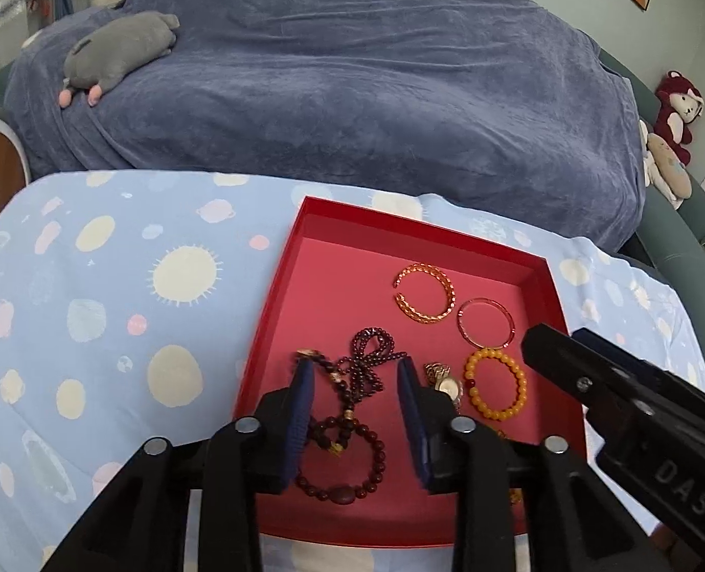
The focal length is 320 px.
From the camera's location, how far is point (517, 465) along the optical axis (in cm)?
6.4

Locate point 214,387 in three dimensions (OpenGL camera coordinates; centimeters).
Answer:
(-9.6, -7.1, -19.7)

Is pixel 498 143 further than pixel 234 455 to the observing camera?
Yes

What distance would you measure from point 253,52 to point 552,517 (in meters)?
1.164

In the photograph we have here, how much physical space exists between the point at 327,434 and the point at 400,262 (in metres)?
0.168

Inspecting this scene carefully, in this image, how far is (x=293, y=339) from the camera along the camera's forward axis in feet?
0.752

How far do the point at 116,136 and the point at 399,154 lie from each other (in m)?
0.741

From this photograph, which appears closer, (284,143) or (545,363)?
(545,363)

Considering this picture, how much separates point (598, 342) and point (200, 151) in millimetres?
812

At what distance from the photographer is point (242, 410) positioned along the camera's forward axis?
15.7 centimetres

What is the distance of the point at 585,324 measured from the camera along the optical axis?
0.294 meters

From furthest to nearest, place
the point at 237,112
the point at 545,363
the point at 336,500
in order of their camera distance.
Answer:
the point at 237,112 → the point at 336,500 → the point at 545,363

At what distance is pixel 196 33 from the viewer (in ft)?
2.452

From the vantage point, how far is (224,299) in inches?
9.45

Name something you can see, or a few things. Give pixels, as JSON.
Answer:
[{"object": "red tray", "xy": [272, 309]}]

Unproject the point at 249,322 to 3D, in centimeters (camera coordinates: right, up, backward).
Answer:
(-7.9, -2.8, -23.3)

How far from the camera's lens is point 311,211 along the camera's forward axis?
26.3cm

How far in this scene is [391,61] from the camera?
79.4cm
